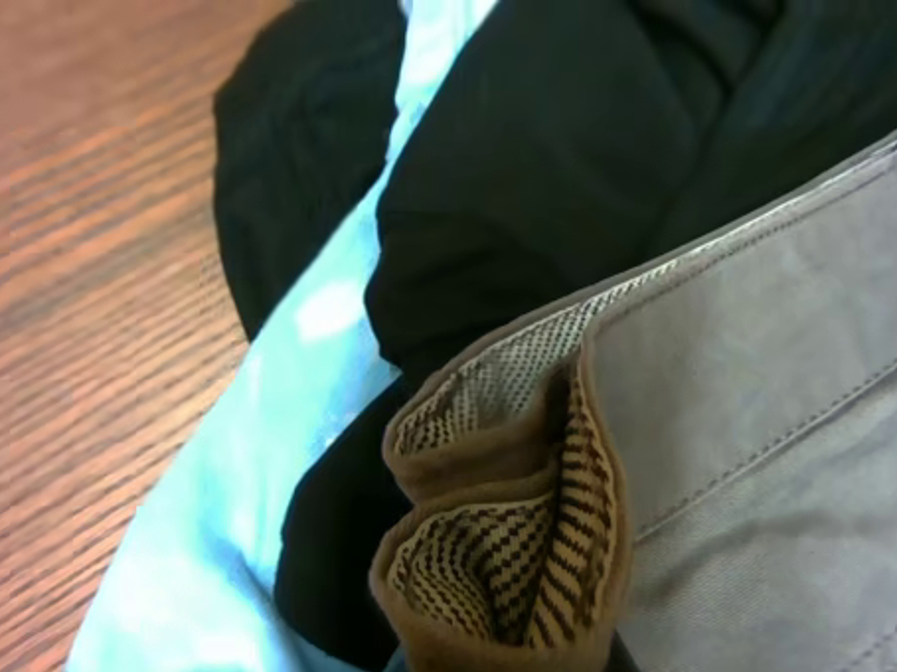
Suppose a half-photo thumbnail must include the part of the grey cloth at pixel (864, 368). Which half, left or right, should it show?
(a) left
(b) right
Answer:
(b) right
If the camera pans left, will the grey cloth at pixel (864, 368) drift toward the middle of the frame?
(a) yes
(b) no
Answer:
(b) no
